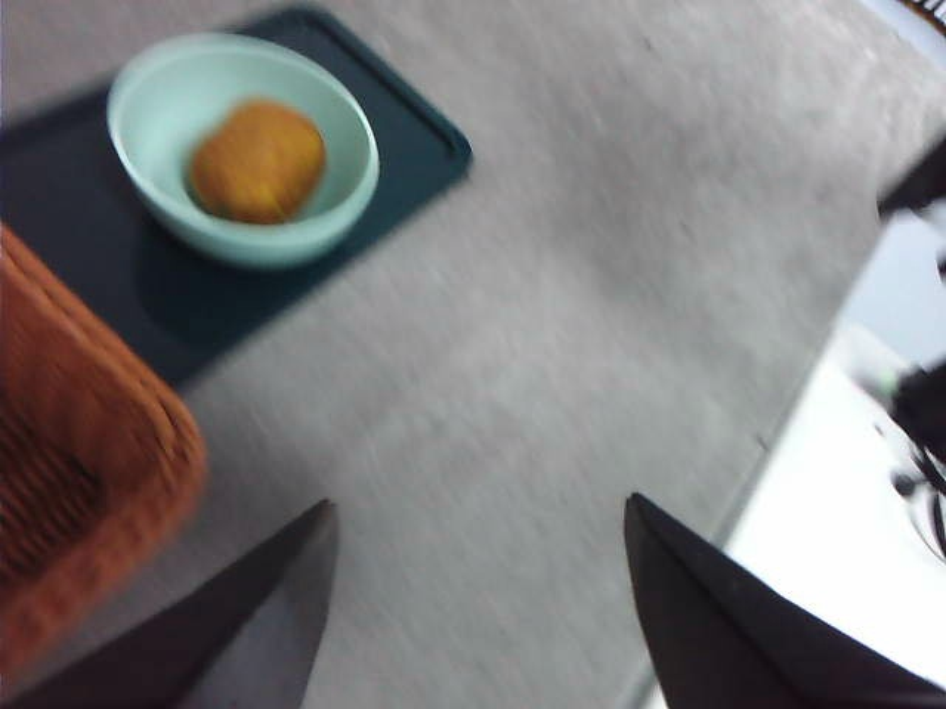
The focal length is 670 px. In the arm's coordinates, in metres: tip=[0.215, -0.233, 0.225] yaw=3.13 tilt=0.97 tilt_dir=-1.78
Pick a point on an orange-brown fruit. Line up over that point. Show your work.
Orange-brown fruit: at (260, 158)
Spot straight below the gripper: (358, 677)
Offset right in the picture ≈ -0.078 m
Offset up in the picture ≈ 0.223 m
Picture right, in the arm's axes = (cos(yaw), sin(yaw)) = (cos(3.13), sin(3.13)) = (-1.000, 0.012)
Picture up, in the arm's axes = (-sin(yaw), cos(yaw)) = (-0.012, -1.000)
Move = offset right × picture right + offset up × picture up = -0.078 × (-1.000, 0.012) + 0.223 × (-0.012, -1.000) = (0.075, -0.224) m
Target = tip + move = (0.215, -0.233) + (0.075, -0.224) = (0.290, -0.457) m
Length of the move = √(0.075² + (-0.224)²) = 0.236 m
Lined up before the move (within 0.02 m)? 0.236 ≥ 0.02, so no
